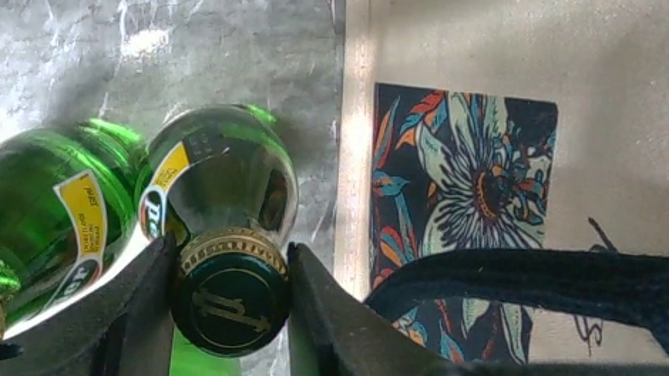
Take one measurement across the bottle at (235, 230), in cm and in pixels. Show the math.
Real span: about 5.1 cm
Endpoints: (143, 230), (289, 230)
Apparent span = 289 - 143 = 146 px
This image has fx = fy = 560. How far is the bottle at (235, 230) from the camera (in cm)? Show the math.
Depth = focal length * real span / apparent span = 560 * 5.1 / 146 = 19.6 cm
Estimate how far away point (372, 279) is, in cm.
28.5
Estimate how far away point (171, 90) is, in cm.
29.4
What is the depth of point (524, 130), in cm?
16.8
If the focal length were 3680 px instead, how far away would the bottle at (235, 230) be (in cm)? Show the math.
Depth = focal length * real span / apparent span = 3680 * 5.1 / 146 = 128.5 cm
